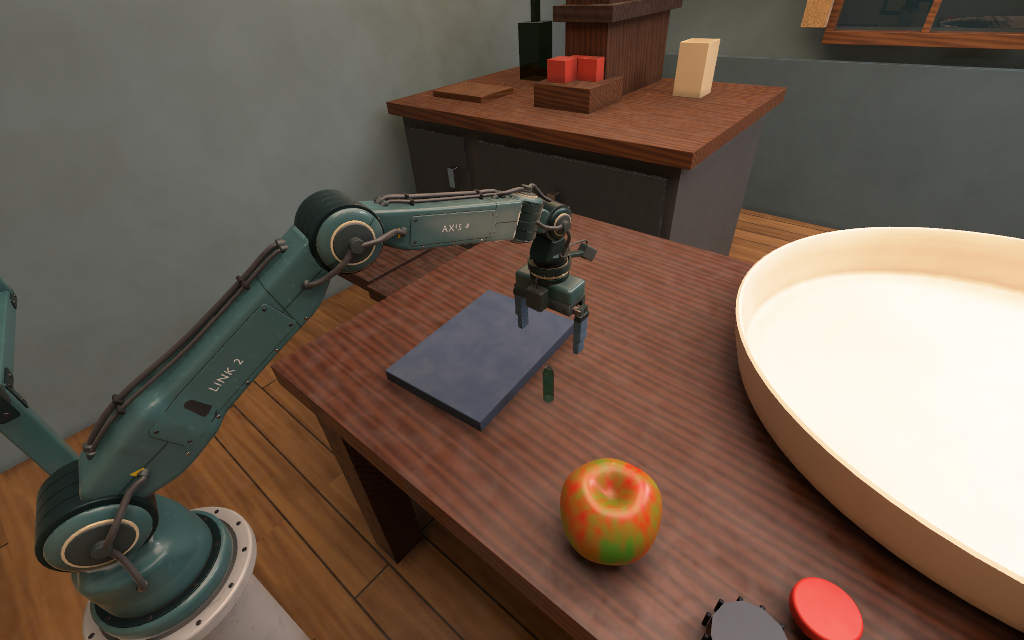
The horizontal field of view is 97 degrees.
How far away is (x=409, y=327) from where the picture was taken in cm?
113.1

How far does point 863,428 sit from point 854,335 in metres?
0.278

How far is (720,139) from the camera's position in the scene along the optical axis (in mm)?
1691

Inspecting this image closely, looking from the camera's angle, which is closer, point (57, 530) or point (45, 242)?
point (57, 530)

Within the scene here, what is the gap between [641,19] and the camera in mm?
2107

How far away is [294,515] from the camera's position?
1596 mm

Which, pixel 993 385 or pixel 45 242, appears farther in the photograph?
pixel 45 242

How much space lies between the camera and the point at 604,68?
203.1cm

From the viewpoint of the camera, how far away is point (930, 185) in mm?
2589

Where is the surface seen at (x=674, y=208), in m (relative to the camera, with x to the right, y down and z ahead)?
(0.611, -0.419, 1.722)

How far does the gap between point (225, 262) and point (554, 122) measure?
1.652m

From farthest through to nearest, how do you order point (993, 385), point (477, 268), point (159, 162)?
point (159, 162) > point (477, 268) > point (993, 385)

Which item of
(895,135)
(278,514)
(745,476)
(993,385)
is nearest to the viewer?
(745,476)

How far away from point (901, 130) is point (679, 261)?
7.485 ft

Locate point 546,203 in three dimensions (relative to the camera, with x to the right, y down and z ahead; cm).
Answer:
(5.0, -16.9, 66.4)

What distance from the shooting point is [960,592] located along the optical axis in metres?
0.576

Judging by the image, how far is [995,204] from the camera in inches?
96.79

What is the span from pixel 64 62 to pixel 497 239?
75.71 inches

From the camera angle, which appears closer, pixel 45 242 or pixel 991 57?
pixel 45 242

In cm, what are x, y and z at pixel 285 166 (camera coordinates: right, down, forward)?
(-110.1, -74.6, 222.6)

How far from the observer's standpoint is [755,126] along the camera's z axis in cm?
217.3

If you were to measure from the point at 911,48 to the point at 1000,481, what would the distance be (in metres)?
2.794

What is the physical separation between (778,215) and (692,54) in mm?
1626
